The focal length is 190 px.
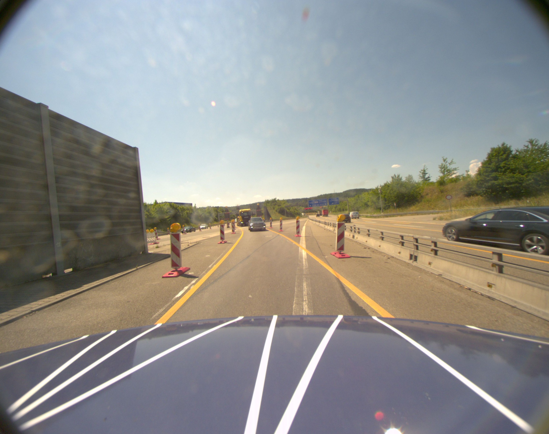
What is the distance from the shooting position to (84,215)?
7.60 meters

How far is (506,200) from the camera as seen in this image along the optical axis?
31.2 metres

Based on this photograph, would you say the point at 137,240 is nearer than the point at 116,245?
No

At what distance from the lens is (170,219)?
76845 millimetres

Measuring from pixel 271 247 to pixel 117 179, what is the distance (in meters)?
8.27

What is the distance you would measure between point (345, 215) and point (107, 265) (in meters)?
30.0

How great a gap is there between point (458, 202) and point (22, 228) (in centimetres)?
5543

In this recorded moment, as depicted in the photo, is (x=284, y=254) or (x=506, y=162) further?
(x=506, y=162)

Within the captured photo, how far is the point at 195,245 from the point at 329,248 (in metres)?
8.85

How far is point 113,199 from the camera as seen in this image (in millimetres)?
8933

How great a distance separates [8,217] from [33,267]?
5.19 feet

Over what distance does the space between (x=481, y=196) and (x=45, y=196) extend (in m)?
55.1

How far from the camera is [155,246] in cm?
1524

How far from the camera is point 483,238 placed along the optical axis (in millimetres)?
7303

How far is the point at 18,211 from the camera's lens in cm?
574

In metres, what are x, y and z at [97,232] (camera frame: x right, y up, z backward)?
(-7.45, -0.58, -8.08)

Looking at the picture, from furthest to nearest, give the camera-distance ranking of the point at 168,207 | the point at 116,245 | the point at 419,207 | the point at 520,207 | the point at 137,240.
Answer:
the point at 168,207
the point at 419,207
the point at 520,207
the point at 137,240
the point at 116,245

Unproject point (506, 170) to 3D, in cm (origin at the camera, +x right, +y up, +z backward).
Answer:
(3701, 774, -3083)

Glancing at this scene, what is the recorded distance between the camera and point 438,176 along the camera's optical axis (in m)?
53.7

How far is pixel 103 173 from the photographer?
8584mm

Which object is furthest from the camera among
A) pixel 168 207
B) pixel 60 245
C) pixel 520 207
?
pixel 168 207

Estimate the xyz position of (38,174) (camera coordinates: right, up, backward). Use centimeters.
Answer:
(-773, 144, -628)

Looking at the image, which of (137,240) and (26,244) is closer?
(26,244)
